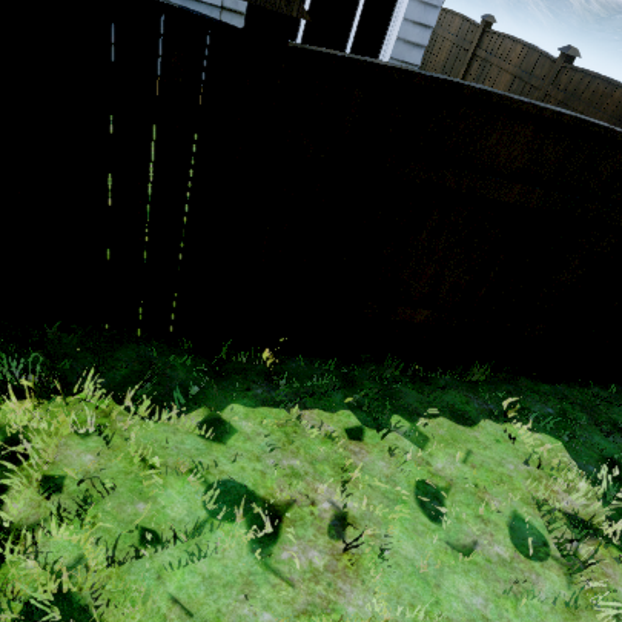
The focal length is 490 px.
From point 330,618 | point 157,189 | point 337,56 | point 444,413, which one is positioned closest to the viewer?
point 330,618

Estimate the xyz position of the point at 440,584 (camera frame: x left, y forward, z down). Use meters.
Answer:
(-0.71, 2.59, 1.52)

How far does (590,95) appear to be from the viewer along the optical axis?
852cm

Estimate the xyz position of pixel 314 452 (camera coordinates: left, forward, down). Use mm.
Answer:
(-16, 3098, 932)

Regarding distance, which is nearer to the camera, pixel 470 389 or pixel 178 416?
pixel 178 416

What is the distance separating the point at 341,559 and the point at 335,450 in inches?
29.5

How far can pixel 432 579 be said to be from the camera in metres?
2.60

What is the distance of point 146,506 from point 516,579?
2.14 meters

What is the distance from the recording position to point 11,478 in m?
2.40

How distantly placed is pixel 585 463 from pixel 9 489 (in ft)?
12.9

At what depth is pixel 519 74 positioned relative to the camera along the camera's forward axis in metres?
10.3

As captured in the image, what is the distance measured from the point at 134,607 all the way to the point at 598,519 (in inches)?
119

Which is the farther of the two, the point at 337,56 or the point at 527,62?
the point at 527,62

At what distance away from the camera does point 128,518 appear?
94.5 inches

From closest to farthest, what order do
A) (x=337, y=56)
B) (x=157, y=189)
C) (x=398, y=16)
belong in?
(x=337, y=56)
(x=157, y=189)
(x=398, y=16)

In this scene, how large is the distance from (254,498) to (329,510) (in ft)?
1.48

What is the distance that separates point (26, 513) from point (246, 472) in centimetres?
115

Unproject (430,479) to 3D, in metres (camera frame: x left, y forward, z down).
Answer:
(-0.79, 3.19, 1.14)

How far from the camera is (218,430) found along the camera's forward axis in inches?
119

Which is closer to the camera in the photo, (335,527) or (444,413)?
(335,527)

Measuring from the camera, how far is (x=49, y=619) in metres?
1.94

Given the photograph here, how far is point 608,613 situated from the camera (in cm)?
268

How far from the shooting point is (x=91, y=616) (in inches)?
78.6
